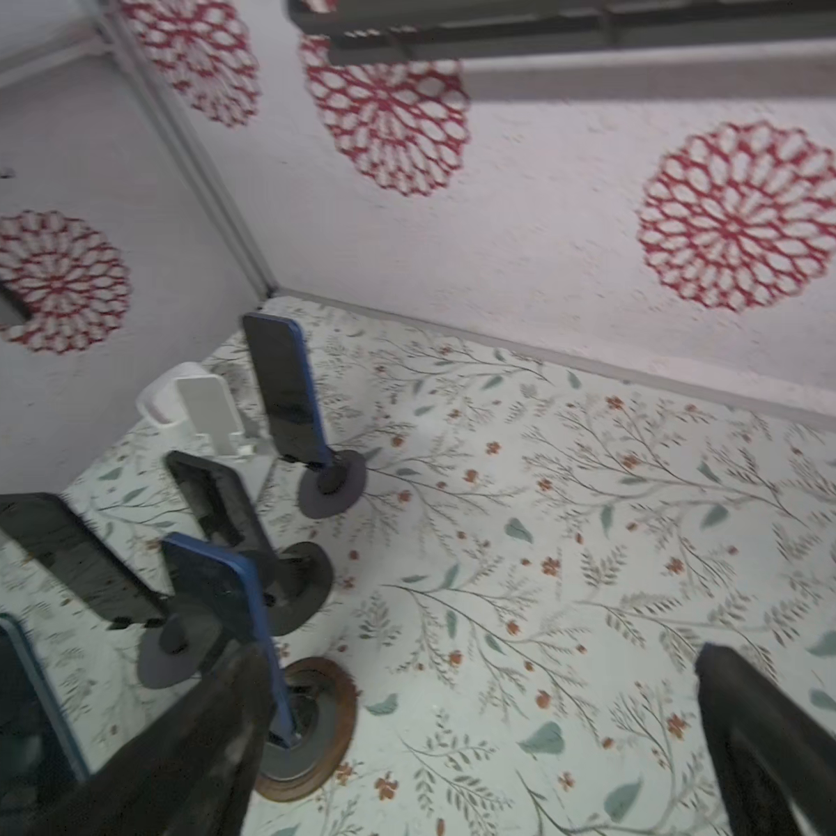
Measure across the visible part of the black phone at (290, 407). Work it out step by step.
Actual size: about 15.1 cm
Opposite edges: (268, 315), (304, 462)
Size in pixels = sqrt((304 - 268)^2 + (462 - 315)^2) = 151 px
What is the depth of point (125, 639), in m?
0.465
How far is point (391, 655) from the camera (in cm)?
41.0
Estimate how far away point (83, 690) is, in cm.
44.2
